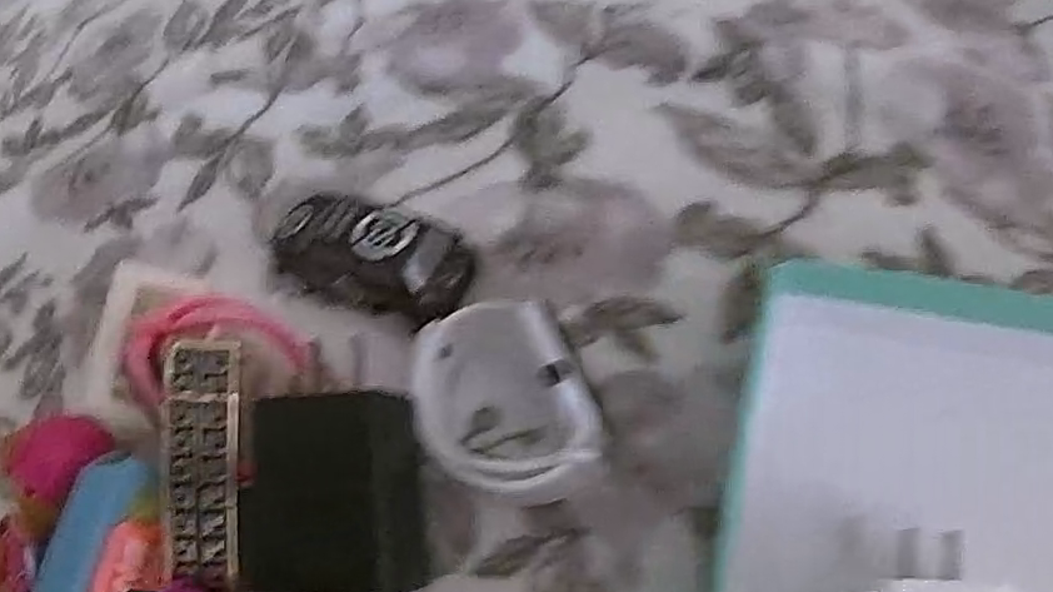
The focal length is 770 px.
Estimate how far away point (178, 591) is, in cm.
18.2
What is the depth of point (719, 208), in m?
0.240
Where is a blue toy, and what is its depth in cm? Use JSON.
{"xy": [84, 567], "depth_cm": 18.3}
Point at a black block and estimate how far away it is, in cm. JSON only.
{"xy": [334, 492], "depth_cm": 18.2}
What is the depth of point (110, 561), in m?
0.188
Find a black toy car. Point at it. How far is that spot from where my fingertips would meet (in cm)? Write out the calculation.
Where the fingertips would meet: pixel (502, 583), depth ~ 12.9 cm
Black toy car: pixel (374, 254), depth ~ 22.4 cm
Ahead = object depth - fingertip depth = 22.4 - 12.9 = 9.5 cm
Right of the fingertips ~ -3.7 cm
Down from the fingertips ~ -7.1 cm
Total distance = sqrt(ahead**2 + right**2 + down**2) = sqrt(9.5**2 + (-3.7)**2 + (-7.1)**2) = 12.4 cm
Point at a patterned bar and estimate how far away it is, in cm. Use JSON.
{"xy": [203, 467], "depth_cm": 19.4}
